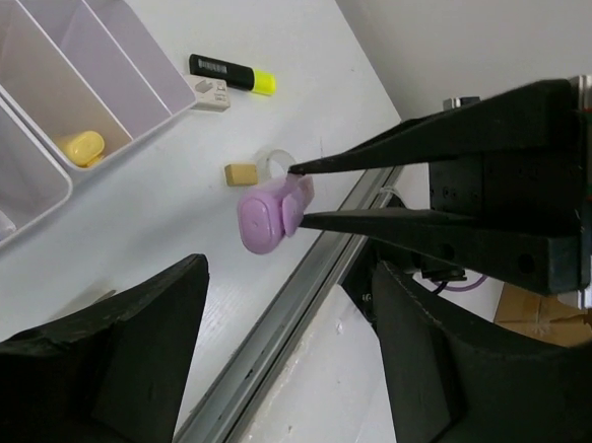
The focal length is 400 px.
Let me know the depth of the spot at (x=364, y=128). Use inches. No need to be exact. About 24in.
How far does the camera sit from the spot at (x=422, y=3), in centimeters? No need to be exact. About 61cm.
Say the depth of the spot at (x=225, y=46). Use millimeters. About 455mm.
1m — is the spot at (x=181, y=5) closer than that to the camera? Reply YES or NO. YES.
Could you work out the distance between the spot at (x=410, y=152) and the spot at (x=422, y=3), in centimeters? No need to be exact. About 57cm.
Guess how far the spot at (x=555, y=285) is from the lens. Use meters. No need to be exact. About 0.13m.
